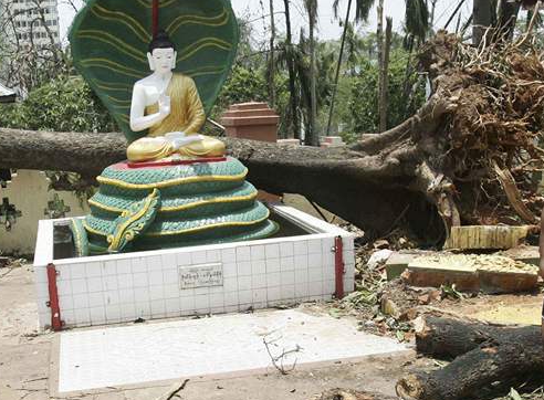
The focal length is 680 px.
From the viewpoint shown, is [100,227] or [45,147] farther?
[45,147]

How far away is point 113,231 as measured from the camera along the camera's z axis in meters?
6.95

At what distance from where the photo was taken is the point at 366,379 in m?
4.99

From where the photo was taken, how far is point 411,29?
22.9 m

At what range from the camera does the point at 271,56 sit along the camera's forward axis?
2334 cm

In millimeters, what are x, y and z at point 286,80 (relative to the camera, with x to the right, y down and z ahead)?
(559, -4564, 26016)

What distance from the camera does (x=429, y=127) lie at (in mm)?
8211

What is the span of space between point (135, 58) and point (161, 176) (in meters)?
1.87

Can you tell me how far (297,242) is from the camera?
6933 millimetres

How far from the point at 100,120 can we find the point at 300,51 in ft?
31.1

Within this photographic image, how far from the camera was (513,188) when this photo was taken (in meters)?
7.68

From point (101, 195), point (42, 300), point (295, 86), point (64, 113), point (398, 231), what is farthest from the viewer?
point (295, 86)

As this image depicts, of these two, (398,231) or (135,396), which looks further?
(398,231)

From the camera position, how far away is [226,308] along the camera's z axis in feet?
22.3

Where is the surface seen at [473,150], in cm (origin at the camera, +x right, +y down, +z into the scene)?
(232, -57, 794)

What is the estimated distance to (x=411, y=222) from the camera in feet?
30.2

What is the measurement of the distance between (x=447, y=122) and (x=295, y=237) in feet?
8.05

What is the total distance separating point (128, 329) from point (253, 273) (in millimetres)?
1354

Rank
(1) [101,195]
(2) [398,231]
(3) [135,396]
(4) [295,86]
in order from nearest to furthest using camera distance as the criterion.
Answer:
(3) [135,396] < (1) [101,195] < (2) [398,231] < (4) [295,86]

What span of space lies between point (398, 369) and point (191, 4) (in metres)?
4.95

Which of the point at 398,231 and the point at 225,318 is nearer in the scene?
the point at 225,318

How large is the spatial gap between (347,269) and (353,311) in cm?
58

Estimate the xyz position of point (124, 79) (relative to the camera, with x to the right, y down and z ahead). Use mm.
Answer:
(-1777, -1455, 8153)
